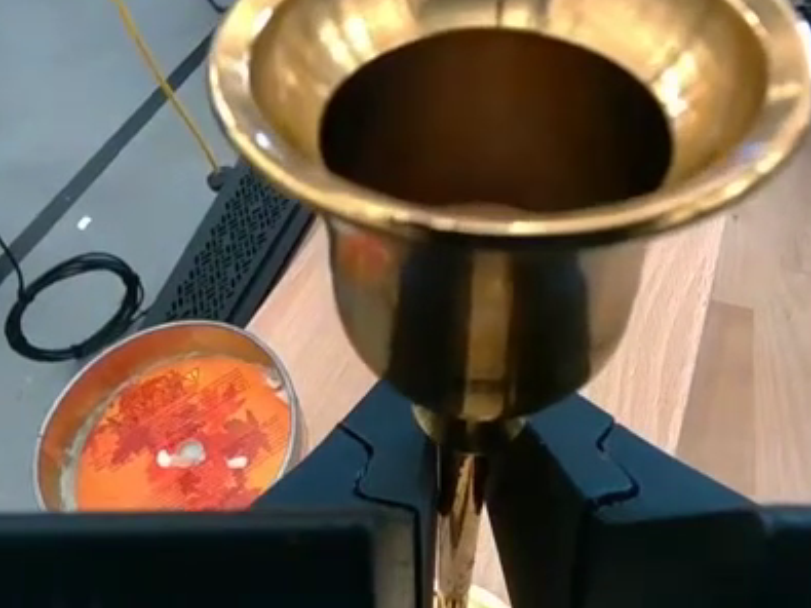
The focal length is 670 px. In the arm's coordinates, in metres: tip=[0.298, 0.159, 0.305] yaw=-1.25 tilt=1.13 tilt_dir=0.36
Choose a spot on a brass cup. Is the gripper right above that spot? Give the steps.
Brass cup: pixel (516, 138)
Spot straight below the gripper: (449, 363)
Error right in the image ≈ 0.009 m
Error up in the image ≈ 0.005 m
Image right, in the arm's axes = (cos(yaw), sin(yaw)) = (cos(-1.25), sin(-1.25)) = (0.315, -0.949)
Image up, in the arm's axes = (-sin(yaw), cos(yaw)) = (0.949, 0.315)
Move = error right × image right + error up × image up = 0.009 × (0.315, -0.949) + 0.005 × (0.949, 0.315) = (0.008, -0.007) m
Goal = tip + move = (0.298, 0.159) + (0.008, -0.007) = (0.306, 0.152) m
Distance to move = √(0.008² + (-0.007)²) = 0.011 m
Lined up (within 0.02 m)? 0.011 < 0.02, so yes
